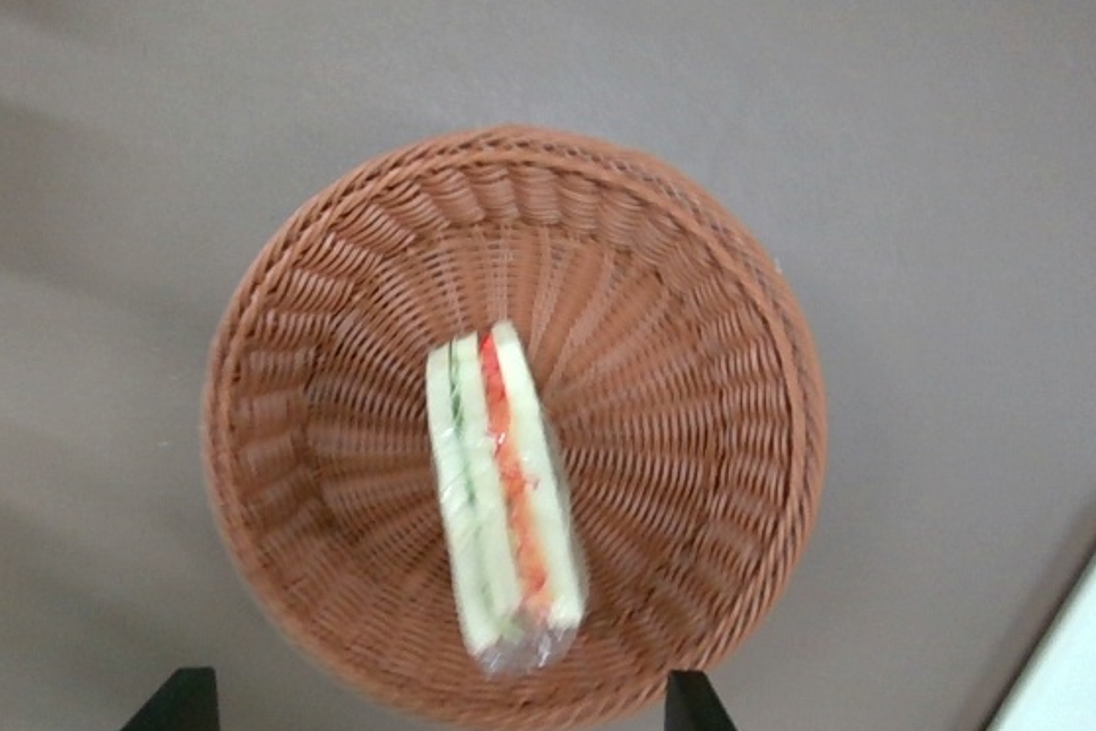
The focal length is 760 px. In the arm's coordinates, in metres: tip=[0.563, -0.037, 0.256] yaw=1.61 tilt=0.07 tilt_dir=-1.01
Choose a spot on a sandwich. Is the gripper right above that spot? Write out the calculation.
Sandwich: pixel (503, 506)
Going straight down, the gripper lands at: (495, 485)
Offset right in the image ≈ 0.004 m
Offset up in the image ≈ -0.008 m
Image right, in the arm's axes = (cos(yaw), sin(yaw)) = (cos(1.61), sin(1.61)) = (-0.039, 0.999)
Image up, in the arm's axes = (-sin(yaw), cos(yaw)) = (-0.999, -0.039)
Move = offset right × image right + offset up × image up = 0.004 × (-0.039, 0.999) + (-0.008) × (-0.999, -0.039) = (0.008, 0.004) m
Target = tip + move = (0.563, -0.037) + (0.008, 0.004) = (0.571, -0.033) m
Distance to move = √(0.008² + 0.004²) = 0.009 m
Lined up (within 0.02 m)? 0.009 < 0.02, so yes
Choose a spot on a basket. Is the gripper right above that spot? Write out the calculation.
Basket: pixel (303, 545)
Going straight down, the gripper lands at: (495, 485)
Offset right in the image ≈ -0.107 m
Offset up in the image ≈ -0.052 m
Image right, in the arm's axes = (cos(yaw), sin(yaw)) = (cos(1.61), sin(1.61)) = (-0.039, 0.999)
Image up, in the arm's axes = (-sin(yaw), cos(yaw)) = (-0.999, -0.039)
Move = offset right × image right + offset up × image up = -0.107 × (-0.039, 0.999) + (-0.052) × (-0.999, -0.039) = (0.056, -0.105) m
Target = tip + move = (0.563, -0.037) + (0.056, -0.105) = (0.619, -0.142) m
Distance to move = √(0.056² + (-0.105)²) = 0.119 m
Lined up (within 0.02 m)? 0.119 ≥ 0.02, so no
